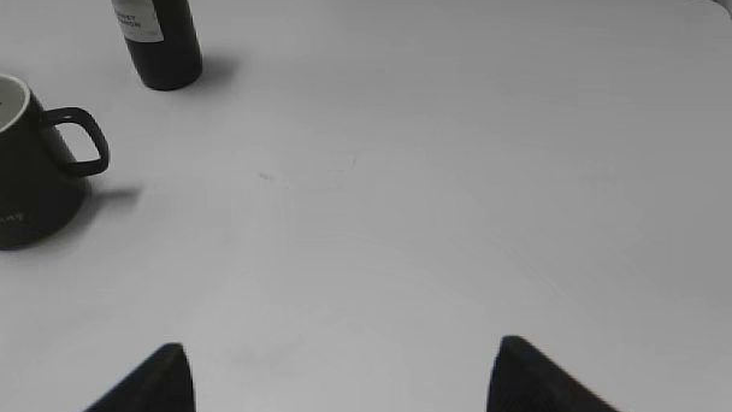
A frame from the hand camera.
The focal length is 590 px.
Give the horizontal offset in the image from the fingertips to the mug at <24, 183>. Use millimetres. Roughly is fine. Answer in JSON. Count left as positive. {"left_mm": 202}
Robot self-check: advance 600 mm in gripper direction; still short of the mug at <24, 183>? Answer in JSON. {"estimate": false}
